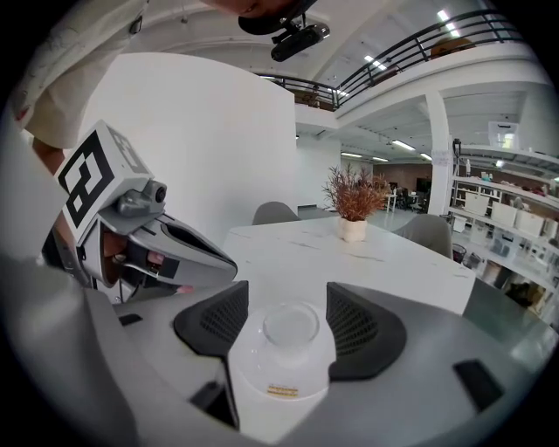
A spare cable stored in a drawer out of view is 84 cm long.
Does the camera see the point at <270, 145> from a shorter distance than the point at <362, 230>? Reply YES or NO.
NO

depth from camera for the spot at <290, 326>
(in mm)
173mm

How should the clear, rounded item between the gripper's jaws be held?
Gently, without squeezing hard

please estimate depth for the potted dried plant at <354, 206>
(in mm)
375mm

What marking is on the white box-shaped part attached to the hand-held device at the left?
It has a black-and-white square pattern like a fiducial marker.

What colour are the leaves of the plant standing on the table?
Reddish brown

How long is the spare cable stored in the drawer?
84 cm

